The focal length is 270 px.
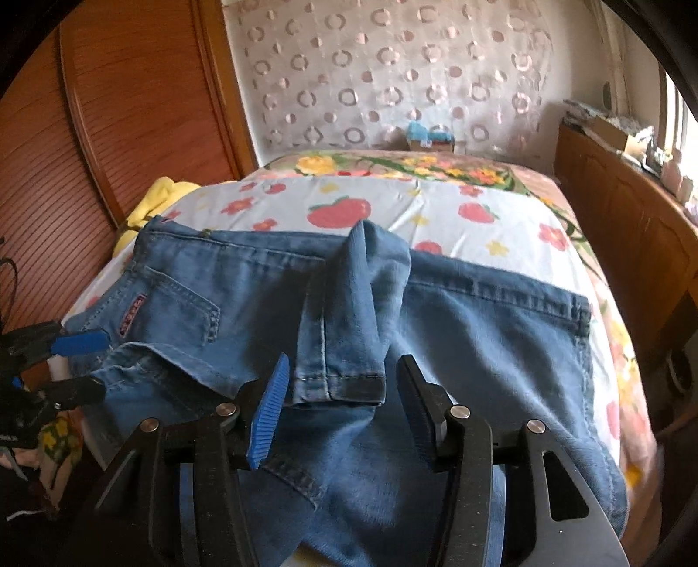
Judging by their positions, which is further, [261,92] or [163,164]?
[261,92]

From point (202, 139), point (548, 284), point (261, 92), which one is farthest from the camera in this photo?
point (261, 92)

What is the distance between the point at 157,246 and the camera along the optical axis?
253 millimetres

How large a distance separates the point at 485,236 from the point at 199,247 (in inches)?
11.70

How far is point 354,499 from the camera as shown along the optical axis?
104 millimetres

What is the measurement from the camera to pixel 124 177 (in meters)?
0.641

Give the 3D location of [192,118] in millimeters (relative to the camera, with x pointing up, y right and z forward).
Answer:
(746, -651, 865)

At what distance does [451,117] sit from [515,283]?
189.7cm

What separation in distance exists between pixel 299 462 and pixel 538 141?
7.224ft

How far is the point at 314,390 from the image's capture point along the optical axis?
0.400ft

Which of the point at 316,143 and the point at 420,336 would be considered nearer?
the point at 420,336

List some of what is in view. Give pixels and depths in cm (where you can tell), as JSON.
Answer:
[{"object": "white floral sheet", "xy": [392, 204], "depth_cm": 32.0}, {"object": "yellow plush", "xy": [161, 196], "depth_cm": 61.8}, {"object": "wooden wardrobe", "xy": [122, 114]}]

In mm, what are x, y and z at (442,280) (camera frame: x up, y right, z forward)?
(7, 79, 200)

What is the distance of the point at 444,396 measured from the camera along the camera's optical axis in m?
0.082

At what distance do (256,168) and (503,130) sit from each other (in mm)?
2065

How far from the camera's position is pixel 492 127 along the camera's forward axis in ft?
4.630

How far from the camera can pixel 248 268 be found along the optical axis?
22.2 centimetres

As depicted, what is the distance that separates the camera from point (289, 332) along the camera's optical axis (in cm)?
17.9
